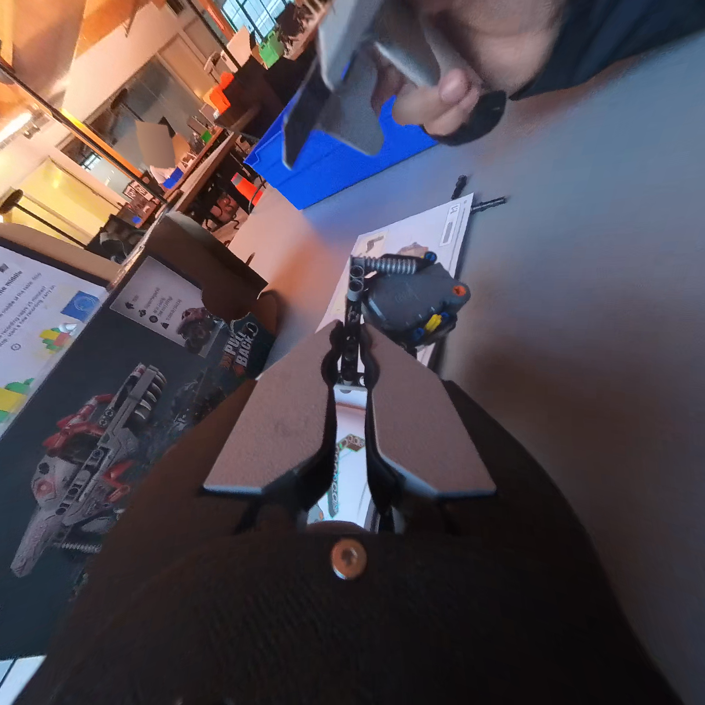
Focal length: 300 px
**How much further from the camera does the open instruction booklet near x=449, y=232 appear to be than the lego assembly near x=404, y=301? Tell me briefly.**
by 3.8 in

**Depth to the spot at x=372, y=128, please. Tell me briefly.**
Approximately 7.8 in.

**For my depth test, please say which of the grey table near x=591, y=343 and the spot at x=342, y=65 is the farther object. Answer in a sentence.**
The grey table near x=591, y=343 is the more distant one.

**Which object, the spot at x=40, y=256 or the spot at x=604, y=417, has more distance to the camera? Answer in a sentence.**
It would be the spot at x=40, y=256.

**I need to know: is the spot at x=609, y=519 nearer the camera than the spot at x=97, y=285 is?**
yes

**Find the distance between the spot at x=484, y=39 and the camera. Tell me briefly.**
6.9 in from the camera.

